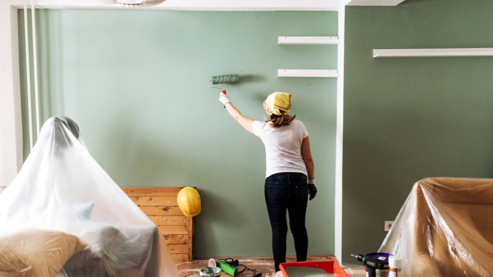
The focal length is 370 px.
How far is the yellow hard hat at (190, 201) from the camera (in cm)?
284.4
